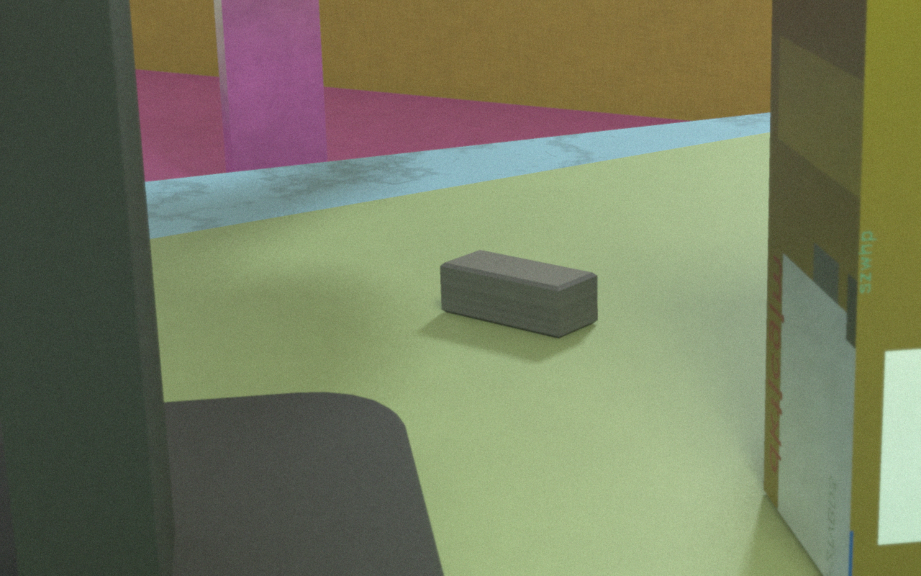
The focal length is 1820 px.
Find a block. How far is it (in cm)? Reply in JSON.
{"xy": [519, 293], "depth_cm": 53.6}
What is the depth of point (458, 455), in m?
0.449
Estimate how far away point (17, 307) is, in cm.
31.3
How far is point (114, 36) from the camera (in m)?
0.306
